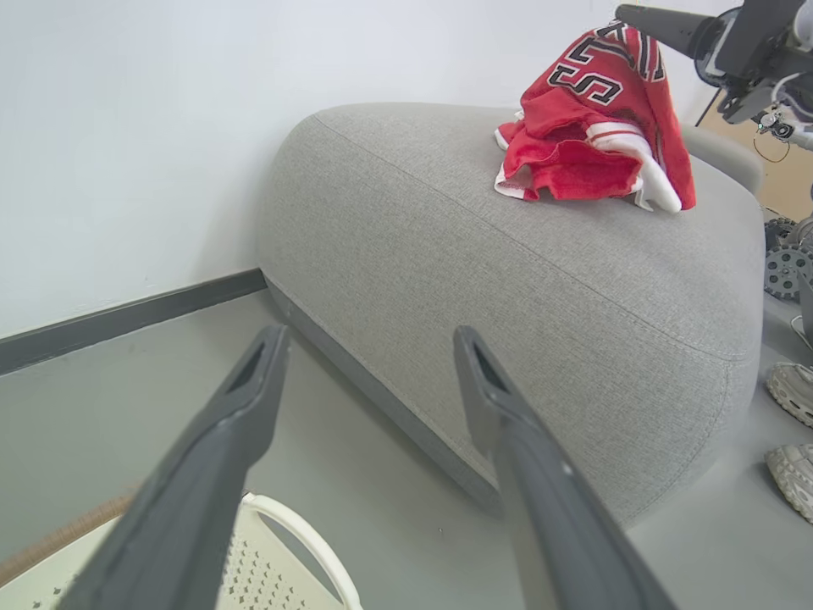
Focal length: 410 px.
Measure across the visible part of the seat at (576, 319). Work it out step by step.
True size ≈ 51.1 cm
Edges: (269, 286), (760, 339)
Size in pixels = √((760 - 269)² + (339 - 286)²) = 494 px
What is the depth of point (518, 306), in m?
0.347
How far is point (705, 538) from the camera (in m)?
0.566
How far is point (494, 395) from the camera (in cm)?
8.6
